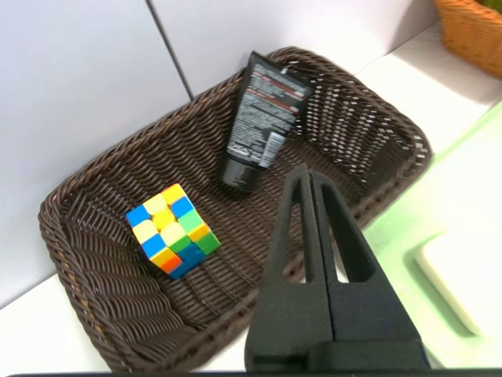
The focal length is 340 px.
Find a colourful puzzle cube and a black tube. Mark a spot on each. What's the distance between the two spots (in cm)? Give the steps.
Colourful puzzle cube: pixel (172, 229), depth ~ 29.7 cm
Black tube: pixel (261, 122), depth ~ 33.6 cm
Gap across the image ~ 12.7 cm
Depth gap = 33.6 - 29.7 = 3.9 cm
Straight-line distance = sqrt(gap across the image**2 + depth gap**2) = sqrt(12.7**2 + 3.9**2) = 13.3 cm
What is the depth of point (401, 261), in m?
0.327
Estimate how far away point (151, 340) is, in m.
0.251
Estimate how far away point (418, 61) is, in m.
0.474
